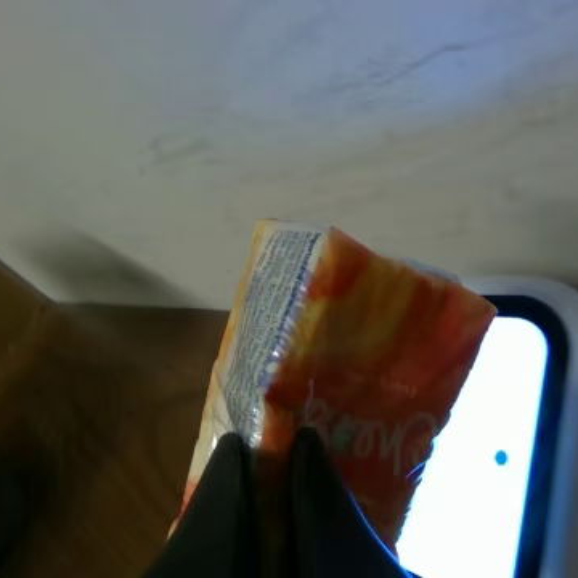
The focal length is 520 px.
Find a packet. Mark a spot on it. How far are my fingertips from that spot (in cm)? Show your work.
Where the fingertips would meet: pixel (259, 478), depth ≈ 9.5 cm
Packet: pixel (355, 331), depth ≈ 9.3 cm
Forward = object depth - fingertip depth = 9.3 - 9.5 = -0.2 cm
Right of the fingertips ≈ 1.7 cm
Down from the fingertips ≈ -2.7 cm
Straight-line distance = sqrt(forward^2 + right^2 + down^2) = sqrt((-0.2)^2 + 1.7^2 + (-2.7)^2) = 3.2 cm
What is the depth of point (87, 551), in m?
0.352
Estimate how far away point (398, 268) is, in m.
0.096
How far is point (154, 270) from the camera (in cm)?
46.5
